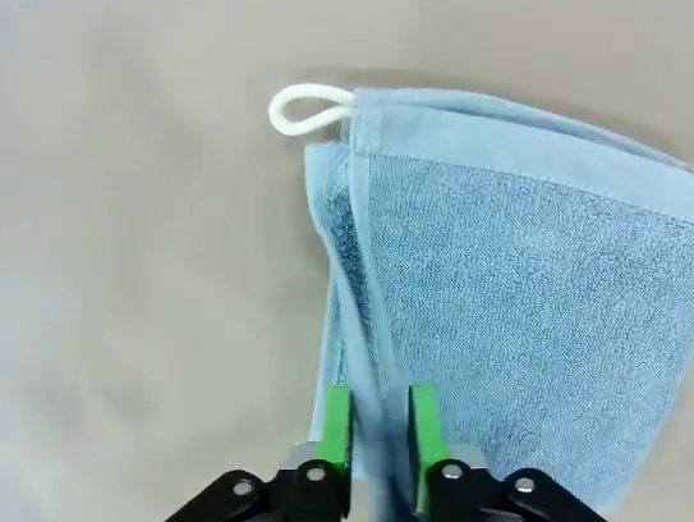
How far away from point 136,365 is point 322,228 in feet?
0.440

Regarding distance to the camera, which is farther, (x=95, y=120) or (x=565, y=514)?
(x=95, y=120)

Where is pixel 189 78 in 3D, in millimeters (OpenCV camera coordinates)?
(-68, -78, 181)

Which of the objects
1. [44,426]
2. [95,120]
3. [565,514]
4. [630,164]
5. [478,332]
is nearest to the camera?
[565,514]

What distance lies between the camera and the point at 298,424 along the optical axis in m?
0.219

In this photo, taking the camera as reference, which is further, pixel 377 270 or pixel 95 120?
pixel 95 120

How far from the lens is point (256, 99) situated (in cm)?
18.0

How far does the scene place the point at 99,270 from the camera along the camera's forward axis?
0.691 ft

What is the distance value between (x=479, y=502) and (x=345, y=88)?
0.151 metres

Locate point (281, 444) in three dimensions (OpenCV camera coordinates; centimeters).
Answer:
(-3.4, 9.4, 22.4)

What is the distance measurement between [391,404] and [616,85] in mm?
159

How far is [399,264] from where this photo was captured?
16.5 cm

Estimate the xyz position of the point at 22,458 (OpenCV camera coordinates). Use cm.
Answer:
(-24.7, 14.4, 26.5)

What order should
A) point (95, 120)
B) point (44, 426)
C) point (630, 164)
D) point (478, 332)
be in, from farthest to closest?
point (44, 426), point (95, 120), point (478, 332), point (630, 164)

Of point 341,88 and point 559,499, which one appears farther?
point 341,88

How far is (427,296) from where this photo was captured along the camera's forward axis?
16.6cm

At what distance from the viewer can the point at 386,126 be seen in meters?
0.153

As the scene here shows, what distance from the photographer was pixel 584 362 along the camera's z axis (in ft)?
0.550

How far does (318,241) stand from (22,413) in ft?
0.807

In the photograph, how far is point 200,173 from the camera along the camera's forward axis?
191 millimetres

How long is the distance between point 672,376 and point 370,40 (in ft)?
0.640

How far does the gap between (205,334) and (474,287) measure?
0.126m

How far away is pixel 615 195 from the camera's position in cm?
14.5
